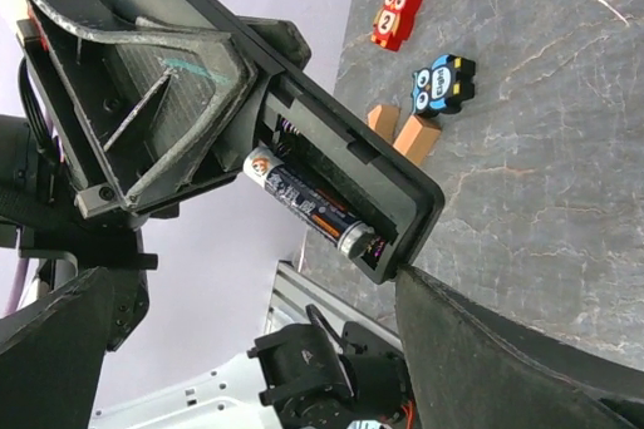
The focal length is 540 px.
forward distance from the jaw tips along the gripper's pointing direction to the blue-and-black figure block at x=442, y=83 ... 339 mm
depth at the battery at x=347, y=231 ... 142 mm
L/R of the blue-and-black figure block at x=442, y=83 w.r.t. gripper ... Right
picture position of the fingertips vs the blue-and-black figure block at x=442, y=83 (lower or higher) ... Lower
